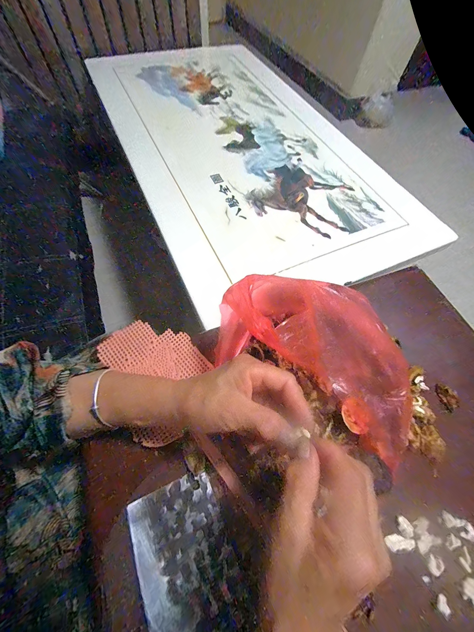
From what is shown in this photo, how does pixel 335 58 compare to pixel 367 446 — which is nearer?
pixel 367 446

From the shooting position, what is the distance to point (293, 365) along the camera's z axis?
310mm

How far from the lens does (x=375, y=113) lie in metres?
1.575

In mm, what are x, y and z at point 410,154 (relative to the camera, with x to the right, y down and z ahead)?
(1078, -1002, 1514)

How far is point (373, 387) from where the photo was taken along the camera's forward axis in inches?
11.21

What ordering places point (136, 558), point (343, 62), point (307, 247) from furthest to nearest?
1. point (343, 62)
2. point (307, 247)
3. point (136, 558)

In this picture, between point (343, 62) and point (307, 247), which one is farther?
point (343, 62)

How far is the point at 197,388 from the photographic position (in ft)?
0.701

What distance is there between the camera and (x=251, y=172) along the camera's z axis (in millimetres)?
638

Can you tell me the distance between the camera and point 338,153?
70.3 cm

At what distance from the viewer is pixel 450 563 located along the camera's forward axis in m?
0.253

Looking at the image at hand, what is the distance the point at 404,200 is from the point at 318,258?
1.098ft

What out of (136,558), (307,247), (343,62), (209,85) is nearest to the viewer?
(136,558)

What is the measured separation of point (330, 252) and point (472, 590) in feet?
1.644

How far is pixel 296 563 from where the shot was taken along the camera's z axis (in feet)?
0.468

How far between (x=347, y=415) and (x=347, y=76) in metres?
2.071

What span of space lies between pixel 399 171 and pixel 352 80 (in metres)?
0.620

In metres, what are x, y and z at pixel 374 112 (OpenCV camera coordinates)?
(0.887, -1.309, 1.571)

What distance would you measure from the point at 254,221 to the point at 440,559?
58.9 cm

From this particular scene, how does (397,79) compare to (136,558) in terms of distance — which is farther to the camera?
(397,79)

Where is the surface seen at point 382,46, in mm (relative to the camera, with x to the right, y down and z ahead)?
(816, -1515, 1372)

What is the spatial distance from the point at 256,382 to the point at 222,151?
70.3cm

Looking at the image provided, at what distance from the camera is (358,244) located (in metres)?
0.543
